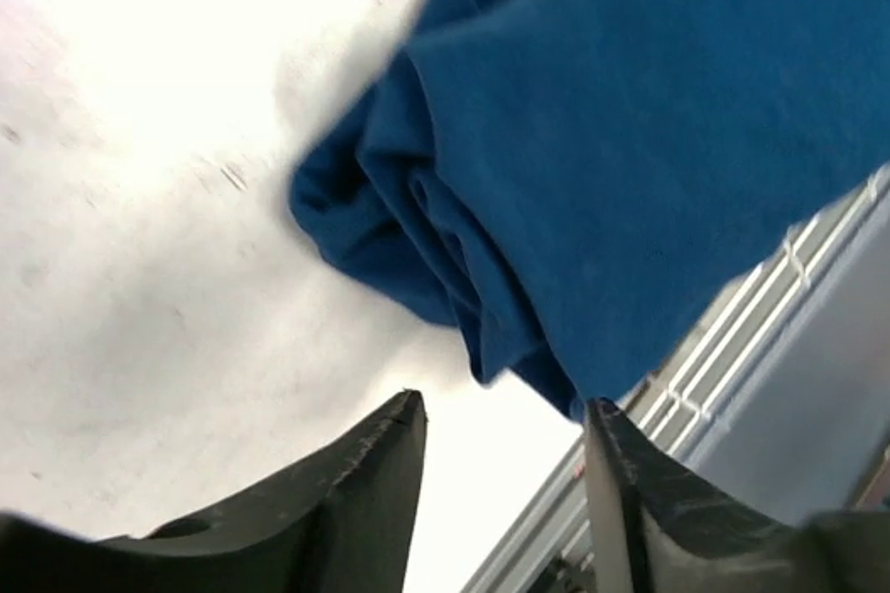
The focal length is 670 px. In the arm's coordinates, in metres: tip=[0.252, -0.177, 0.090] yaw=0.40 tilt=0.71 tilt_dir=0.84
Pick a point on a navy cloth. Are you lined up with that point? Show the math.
Navy cloth: at (612, 108)
Going straight down, the gripper lands at: (368, 290)
Error right in the image ≈ 0.055 m
Error up in the image ≈ 0.051 m
Image right, in the arm's axes = (cos(yaw), sin(yaw)) = (cos(0.40), sin(0.40)) = (0.921, 0.389)
Image up, in the arm's axes = (-sin(yaw), cos(yaw)) = (-0.389, 0.921)
Move = error right × image right + error up × image up = 0.055 × (0.921, 0.389) + 0.051 × (-0.389, 0.921) = (0.031, 0.068) m
Target = tip + move = (0.252, -0.177) + (0.031, 0.068) = (0.283, -0.109) m
Distance to move = √(0.031² + 0.068²) = 0.075 m
Lined up (within 0.02 m)? 0.075 ≥ 0.02, so no
